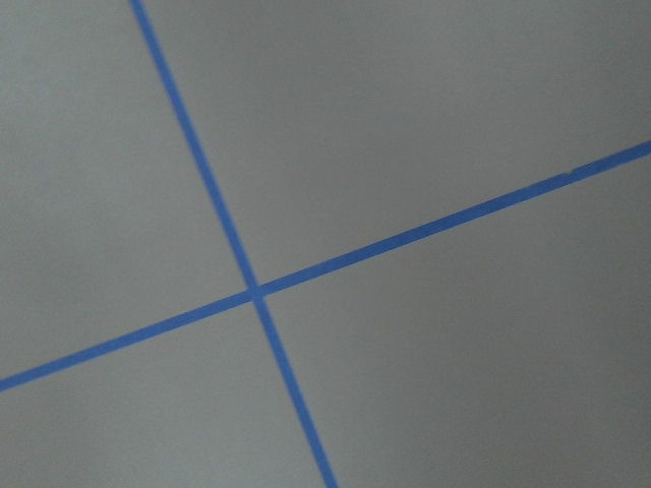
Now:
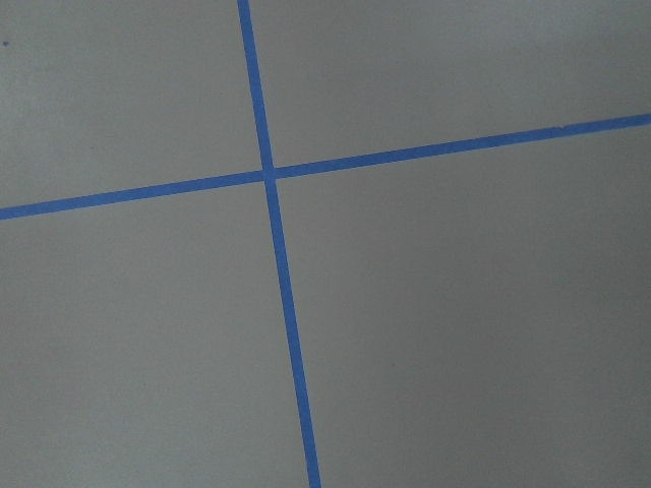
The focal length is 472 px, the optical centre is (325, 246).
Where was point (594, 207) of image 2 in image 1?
[583, 280]
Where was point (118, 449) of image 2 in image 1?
out of view
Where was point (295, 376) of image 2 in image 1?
out of view
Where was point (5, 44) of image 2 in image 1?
out of view
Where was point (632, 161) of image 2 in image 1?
[617, 215]
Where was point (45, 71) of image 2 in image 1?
out of view
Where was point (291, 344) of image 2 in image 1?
out of view
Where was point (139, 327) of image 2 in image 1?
out of view
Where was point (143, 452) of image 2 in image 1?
out of view
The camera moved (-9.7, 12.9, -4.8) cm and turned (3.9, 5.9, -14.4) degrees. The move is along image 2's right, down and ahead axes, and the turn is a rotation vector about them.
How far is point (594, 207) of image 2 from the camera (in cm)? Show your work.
Same point in image 1: (583, 280)
Lens distortion: small
Without the rotation = (583, 280) rotated by (-3.9, -5.9, 14.4) degrees = (506, 365)
Parallax in y = 365 - 207 = 158 px
Pixels from centre = 365 - 246 = 119 px
Depth = (focal length * move down - pixels from centre * move ahead) / parallax = (472 * 12.9 - 119 * (-4.8)) / 158 = (6088.8 - (-571.2)) / 158 = 6660 / 158 = 42.2 cm
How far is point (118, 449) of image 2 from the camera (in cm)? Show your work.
Same point in image 1: out of view, so can't triangulate
Depth: about 41.1 cm
